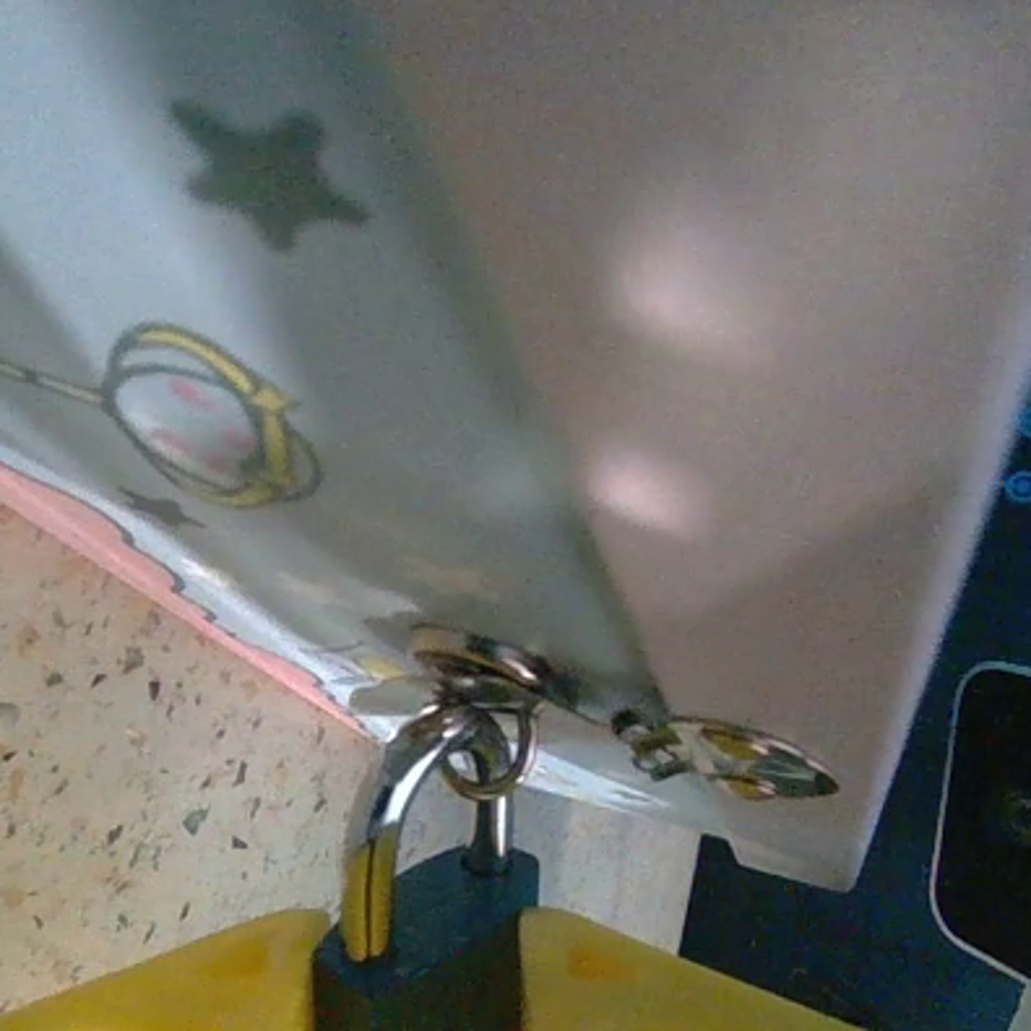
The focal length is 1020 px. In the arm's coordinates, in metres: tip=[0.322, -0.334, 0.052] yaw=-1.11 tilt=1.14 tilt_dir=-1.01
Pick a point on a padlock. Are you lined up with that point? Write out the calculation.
Padlock: at (415, 969)
Going straight down, the gripper lands at: (86, 854)
Gap right in the image ≈ -0.010 m (measured in the arm's xy plane; from this camera angle, the point appears right of the landing spot)
Gap up in the image ≈ 0.009 m (measured in the arm's xy plane; from this camera angle, the point appears below the landing spot)
Image right, in the arm's axes = (cos(yaw), sin(yaw)) = (cos(-1.11), sin(-1.11)) = (0.445, -0.896)
Image up, in the arm's axes = (-sin(yaw), cos(yaw)) = (0.896, 0.445)
Move = gap right * image right + gap up * image up = -0.010 * (0.445, -0.896) + 0.009 * (0.896, 0.445) = (0.004, 0.013) m
Target = tip + move = (0.322, -0.334) + (0.004, 0.013) = (0.326, -0.321) m
Length of the move = sqrt(0.004^2 + 0.013^2) = 0.014 m
Lined up (within 0.02 m)? 0.014 < 0.02, so yes
